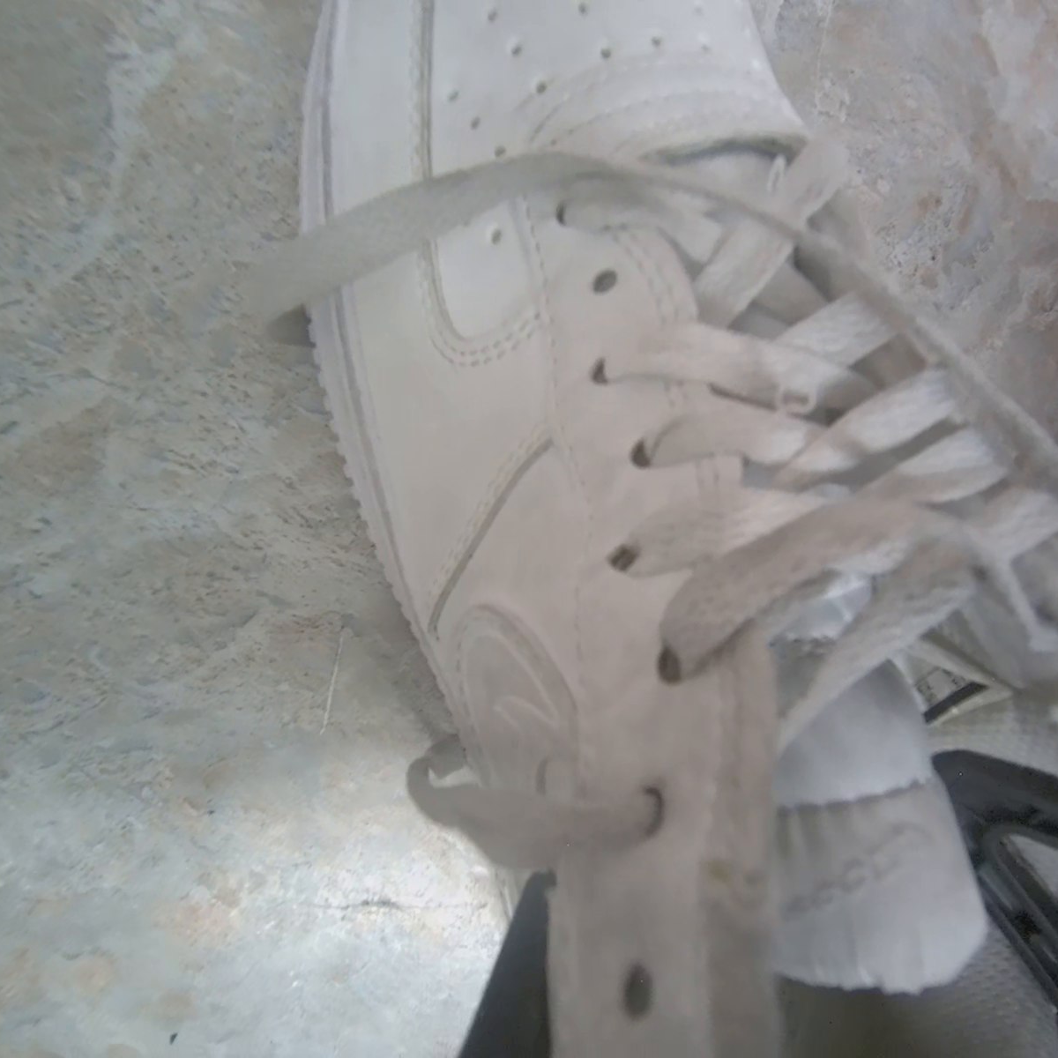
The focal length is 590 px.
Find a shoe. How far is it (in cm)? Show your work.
Position in the image: (558, 446)
Edge pixels: (411, 621), (927, 324)
Apparent size = √((927 - 411)² + (621 - 324)²) = 595 px
True size ≈ 9.8 cm
Depth = focal length · true size / apparent size = 590 · 9.8 / 595 = 9.7 cm
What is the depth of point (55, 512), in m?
0.115
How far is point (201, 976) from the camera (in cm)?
12.7
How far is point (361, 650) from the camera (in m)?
0.135
